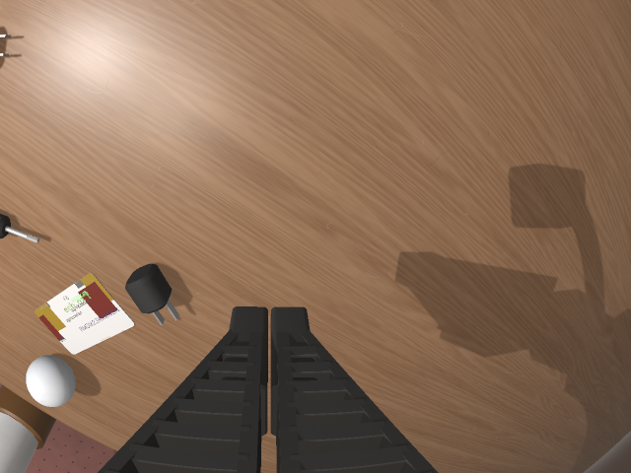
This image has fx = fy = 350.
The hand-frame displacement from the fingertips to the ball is 18.5 centimeters to the left, 13.8 centimeters down and 8.7 centimeters forward.
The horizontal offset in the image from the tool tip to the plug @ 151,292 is 7.5 centimeters to the left.
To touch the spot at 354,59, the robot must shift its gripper 4.8 centimeters to the right, 9.0 centimeters up and 11.9 centimeters forward.
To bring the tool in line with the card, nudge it left.
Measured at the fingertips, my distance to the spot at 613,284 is 40.8 centimeters.
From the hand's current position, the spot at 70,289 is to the left.
